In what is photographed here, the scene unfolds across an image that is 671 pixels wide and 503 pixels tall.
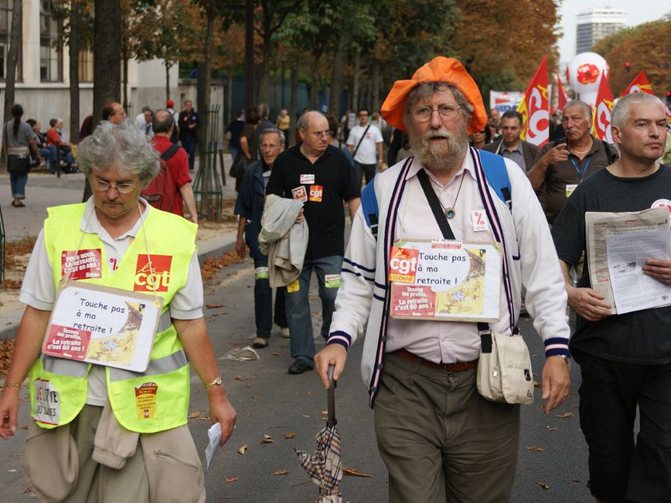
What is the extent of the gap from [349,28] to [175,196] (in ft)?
49.7

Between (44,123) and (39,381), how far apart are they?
116 ft

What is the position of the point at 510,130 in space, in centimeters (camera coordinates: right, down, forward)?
(163, -113, 995)

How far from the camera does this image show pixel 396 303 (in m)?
3.66

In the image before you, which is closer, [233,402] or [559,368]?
[559,368]

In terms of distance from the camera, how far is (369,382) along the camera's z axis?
3.79m

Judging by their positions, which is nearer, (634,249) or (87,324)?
(87,324)

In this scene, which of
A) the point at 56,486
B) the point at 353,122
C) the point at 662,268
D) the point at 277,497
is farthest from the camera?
the point at 353,122

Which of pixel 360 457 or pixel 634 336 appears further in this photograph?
pixel 360 457

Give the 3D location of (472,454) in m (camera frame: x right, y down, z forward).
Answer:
(0.47, 0.70, 3.67)

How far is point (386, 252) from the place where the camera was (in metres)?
3.74

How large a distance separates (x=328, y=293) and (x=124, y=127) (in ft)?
15.0

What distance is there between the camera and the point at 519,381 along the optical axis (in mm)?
3543

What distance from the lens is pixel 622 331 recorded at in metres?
4.52

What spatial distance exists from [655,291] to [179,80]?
43619 mm

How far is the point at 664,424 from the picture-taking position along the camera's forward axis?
173 inches

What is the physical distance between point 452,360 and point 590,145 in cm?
518

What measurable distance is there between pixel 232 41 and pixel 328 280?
1416 inches

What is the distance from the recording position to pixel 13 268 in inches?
477

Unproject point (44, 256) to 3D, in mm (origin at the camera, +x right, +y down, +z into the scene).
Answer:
(-1006, 16, 3670)

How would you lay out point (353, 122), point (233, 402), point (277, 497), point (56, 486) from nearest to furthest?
point (56, 486)
point (277, 497)
point (233, 402)
point (353, 122)

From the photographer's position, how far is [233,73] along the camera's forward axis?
50.9m

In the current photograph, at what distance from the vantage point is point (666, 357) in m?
4.42
